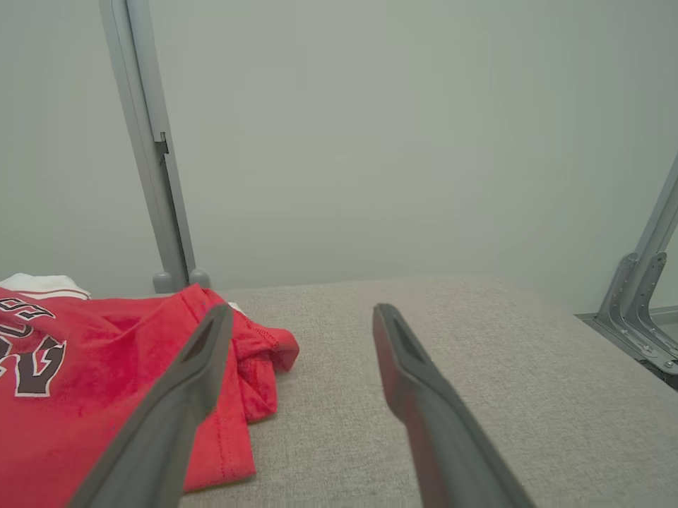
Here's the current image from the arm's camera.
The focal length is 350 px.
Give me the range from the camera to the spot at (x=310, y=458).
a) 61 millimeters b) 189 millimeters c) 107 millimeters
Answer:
b
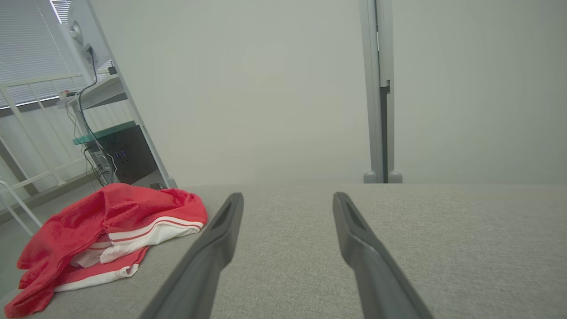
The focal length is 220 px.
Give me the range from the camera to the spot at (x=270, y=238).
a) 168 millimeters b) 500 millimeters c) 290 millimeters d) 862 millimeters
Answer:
c
